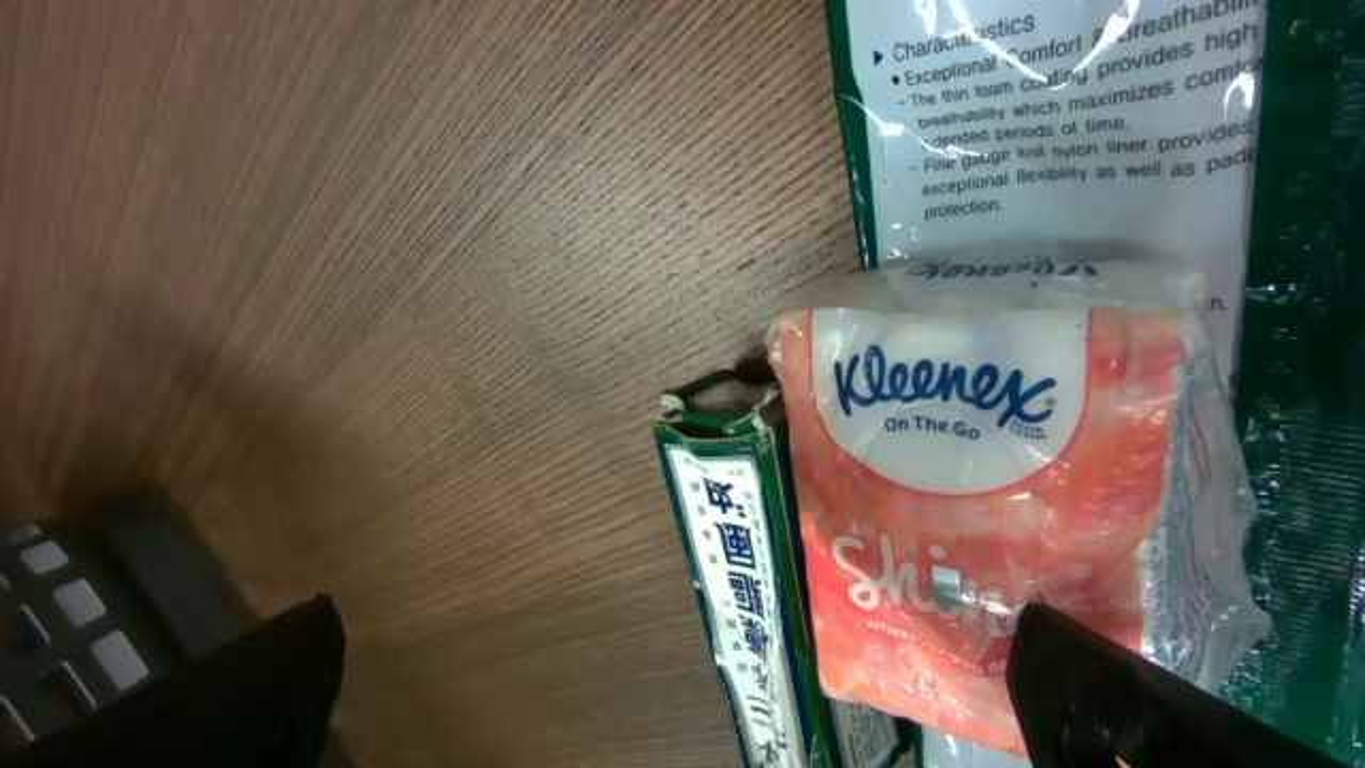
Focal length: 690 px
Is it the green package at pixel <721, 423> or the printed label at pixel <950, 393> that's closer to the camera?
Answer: The printed label.
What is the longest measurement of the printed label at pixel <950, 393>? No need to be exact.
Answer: 34 millimetres.
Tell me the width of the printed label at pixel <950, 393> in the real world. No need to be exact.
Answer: 24 millimetres.
